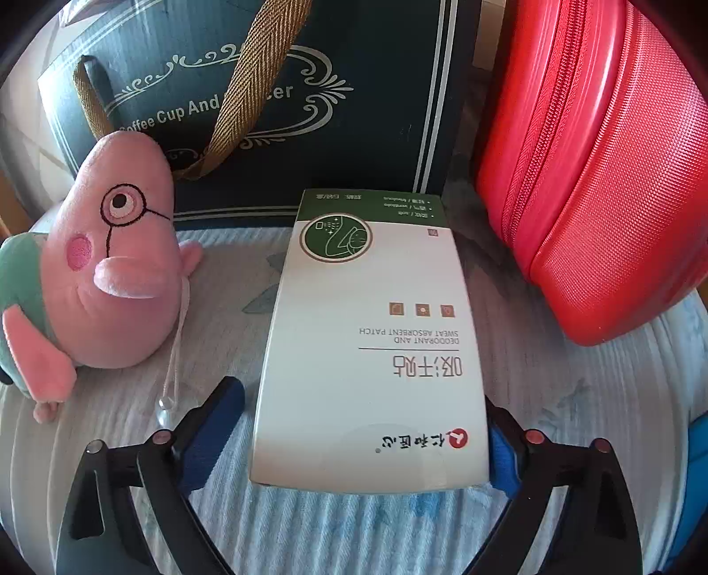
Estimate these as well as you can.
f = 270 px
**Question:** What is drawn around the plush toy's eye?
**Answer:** A black round glasses outline

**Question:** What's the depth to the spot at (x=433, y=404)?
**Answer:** 80 mm.

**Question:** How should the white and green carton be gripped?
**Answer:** Gently by its sides, without crushing it

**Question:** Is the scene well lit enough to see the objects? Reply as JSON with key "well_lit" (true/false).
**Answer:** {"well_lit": true}

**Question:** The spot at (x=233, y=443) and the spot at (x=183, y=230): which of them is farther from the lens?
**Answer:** The spot at (x=183, y=230).

